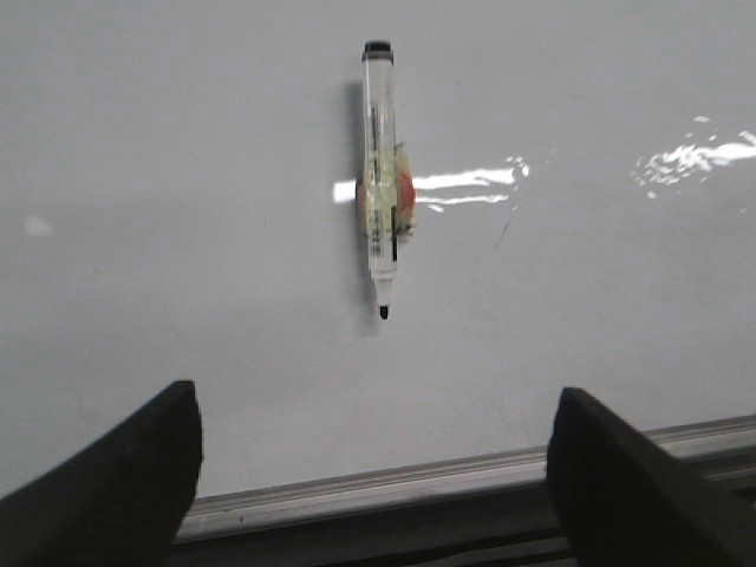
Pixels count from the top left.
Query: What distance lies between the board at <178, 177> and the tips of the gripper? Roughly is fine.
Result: Straight-line range from the fingertips to the board at <178, 177>: 21 centimetres.
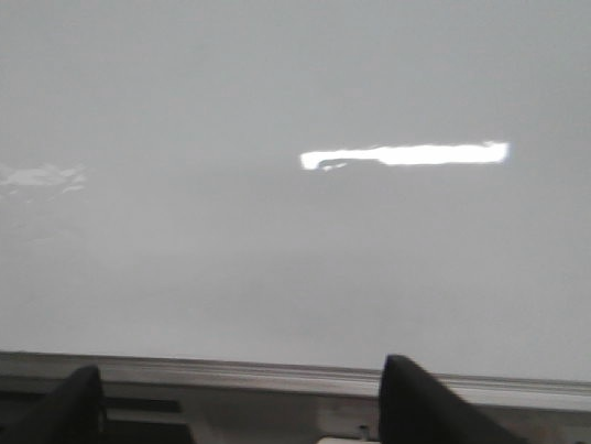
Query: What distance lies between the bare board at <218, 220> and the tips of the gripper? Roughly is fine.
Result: Straight-line range from the fingertips to the bare board at <218, 220>: 23 centimetres.
